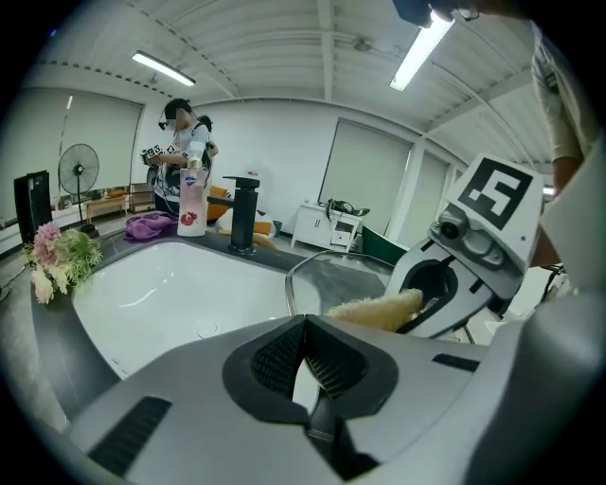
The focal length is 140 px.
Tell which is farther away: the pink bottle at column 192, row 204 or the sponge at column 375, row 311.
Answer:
the pink bottle
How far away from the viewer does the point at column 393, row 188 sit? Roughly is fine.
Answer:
2.6 m
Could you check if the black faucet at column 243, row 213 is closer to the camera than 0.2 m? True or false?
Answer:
false
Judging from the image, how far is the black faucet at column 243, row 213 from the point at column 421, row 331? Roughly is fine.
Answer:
0.4 m
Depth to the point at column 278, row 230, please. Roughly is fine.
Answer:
2.9 m
